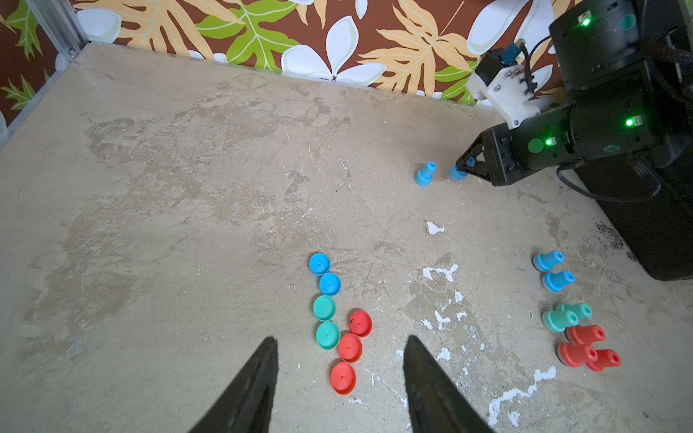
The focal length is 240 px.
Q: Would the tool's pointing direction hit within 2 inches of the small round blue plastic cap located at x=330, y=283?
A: no
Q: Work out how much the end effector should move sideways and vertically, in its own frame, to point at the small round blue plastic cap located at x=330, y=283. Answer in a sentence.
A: It's 0.6 inches to the left and 4.6 inches down.
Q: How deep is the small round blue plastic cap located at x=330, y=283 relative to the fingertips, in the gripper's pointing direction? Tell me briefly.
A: Estimated 6.5 inches.
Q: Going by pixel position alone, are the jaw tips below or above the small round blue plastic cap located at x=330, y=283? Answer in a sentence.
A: The jaw tips appear below the small round blue plastic cap located at x=330, y=283 in the photo.
